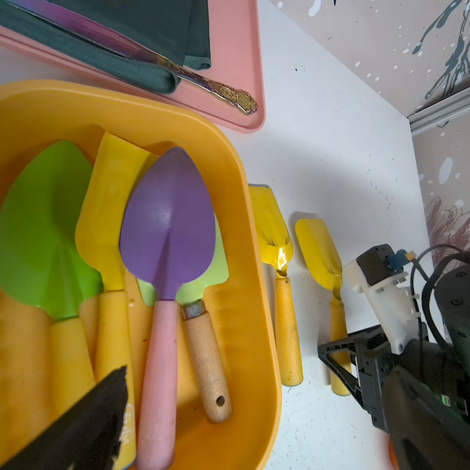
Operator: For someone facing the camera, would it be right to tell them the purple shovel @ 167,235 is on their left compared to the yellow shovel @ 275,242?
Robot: no
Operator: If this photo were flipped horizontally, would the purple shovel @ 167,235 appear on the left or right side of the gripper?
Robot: right
